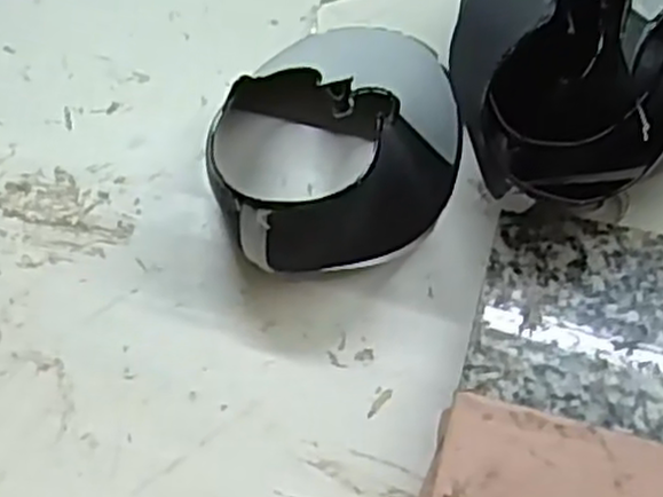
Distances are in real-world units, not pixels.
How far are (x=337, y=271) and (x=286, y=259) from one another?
0.039 meters

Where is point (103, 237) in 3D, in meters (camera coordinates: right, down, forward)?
(-0.138, -0.007, 0.518)

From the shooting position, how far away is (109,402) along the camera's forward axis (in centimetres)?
45.2

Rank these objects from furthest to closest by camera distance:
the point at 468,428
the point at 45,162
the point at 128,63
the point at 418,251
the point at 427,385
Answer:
the point at 128,63, the point at 45,162, the point at 418,251, the point at 427,385, the point at 468,428

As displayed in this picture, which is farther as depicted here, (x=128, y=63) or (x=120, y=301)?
(x=128, y=63)

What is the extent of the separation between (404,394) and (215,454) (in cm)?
10.2

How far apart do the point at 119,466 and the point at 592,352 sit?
244mm

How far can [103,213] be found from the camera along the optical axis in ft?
1.732

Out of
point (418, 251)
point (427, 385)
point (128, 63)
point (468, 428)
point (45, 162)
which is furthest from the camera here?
point (128, 63)

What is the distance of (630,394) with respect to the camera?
1.375 feet

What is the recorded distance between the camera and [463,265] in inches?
19.56

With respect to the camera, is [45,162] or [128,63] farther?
[128,63]

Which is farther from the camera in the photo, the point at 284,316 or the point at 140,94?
the point at 140,94

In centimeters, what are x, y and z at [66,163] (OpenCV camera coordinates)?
(-17.2, -5.5, 55.4)

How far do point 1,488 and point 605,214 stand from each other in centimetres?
36.6

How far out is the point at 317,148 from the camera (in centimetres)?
55.6

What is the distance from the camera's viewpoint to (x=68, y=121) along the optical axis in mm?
577

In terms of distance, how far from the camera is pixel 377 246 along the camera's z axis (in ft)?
1.594

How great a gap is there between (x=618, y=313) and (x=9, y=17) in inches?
19.15

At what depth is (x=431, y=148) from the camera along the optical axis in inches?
20.97

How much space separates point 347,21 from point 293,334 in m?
0.270

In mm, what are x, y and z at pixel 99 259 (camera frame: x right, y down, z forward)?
(-138, 6, 508)

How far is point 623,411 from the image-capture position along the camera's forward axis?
41.3 centimetres
